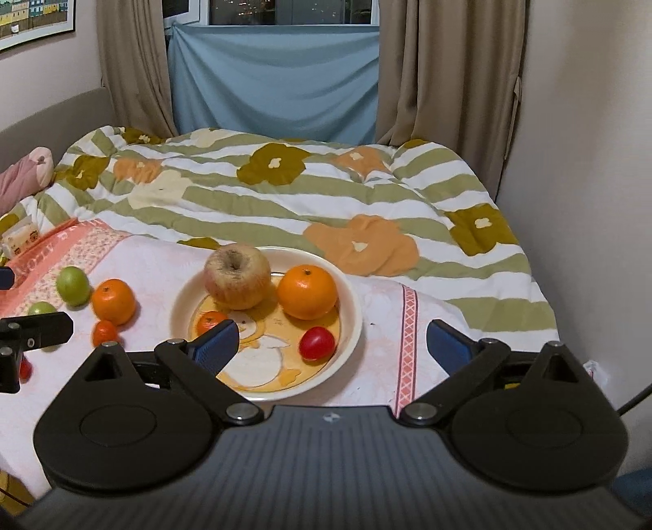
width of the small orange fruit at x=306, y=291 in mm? 62 mm.
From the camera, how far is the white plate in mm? 366 mm.
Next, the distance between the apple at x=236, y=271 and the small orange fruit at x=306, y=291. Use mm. 73 mm.
